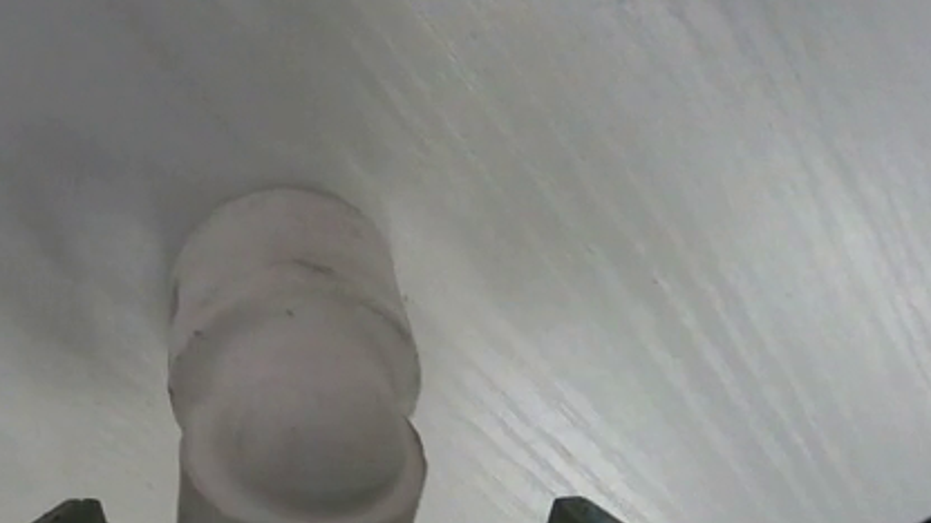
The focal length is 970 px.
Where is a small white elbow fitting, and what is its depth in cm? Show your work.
Location: (292, 340)
Edge pixels: (183, 436), (415, 431)
Apparent span = sqrt((415 - 183)**2 + (436 - 431)**2) = 232 px
True span ~ 3.2 cm
Depth = focal length * true span / apparent span = 970 * 3.2 / 232 = 13.4 cm
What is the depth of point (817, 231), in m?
0.17
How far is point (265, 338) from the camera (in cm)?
13.4
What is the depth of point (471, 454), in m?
0.19
